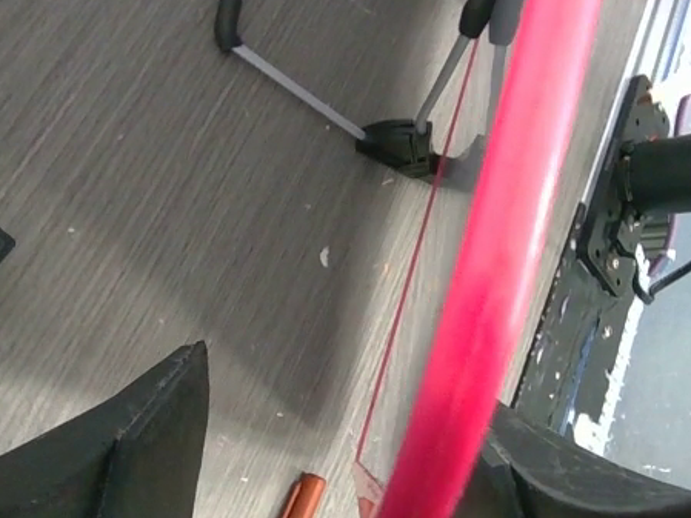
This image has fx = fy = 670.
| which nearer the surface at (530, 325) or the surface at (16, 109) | the surface at (16, 109) |
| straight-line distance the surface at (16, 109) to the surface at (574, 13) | 231 mm |
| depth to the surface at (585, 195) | 540 mm |
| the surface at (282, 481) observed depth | 319 mm |
